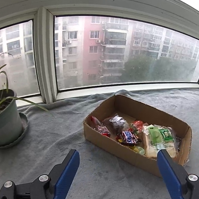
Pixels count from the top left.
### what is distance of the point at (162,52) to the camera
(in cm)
The camera is 52.5 centimeters from the point at (162,52).

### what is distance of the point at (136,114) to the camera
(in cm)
The camera is 40.4 centimeters from the point at (136,114).

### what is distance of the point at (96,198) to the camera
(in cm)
The camera is 21.0 centimeters from the point at (96,198).

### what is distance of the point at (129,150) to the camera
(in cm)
The camera is 24.8 centimeters from the point at (129,150).

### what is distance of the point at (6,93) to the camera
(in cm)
The camera is 33.6 centimeters from the point at (6,93).

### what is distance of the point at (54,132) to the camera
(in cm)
The camera is 35.7 centimeters from the point at (54,132).

